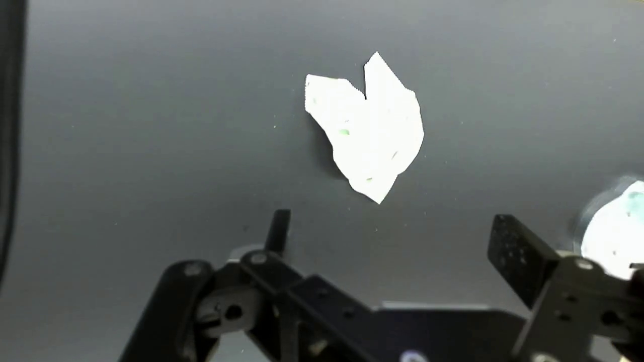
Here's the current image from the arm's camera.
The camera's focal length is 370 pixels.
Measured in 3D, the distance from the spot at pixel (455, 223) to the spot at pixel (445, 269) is 0.082 m.
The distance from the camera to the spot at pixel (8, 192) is 0.453 m.
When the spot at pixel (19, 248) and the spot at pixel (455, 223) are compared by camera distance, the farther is the spot at pixel (455, 223).
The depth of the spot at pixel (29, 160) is 0.446 m.
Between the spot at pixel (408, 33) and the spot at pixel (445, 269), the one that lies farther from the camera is the spot at pixel (445, 269).
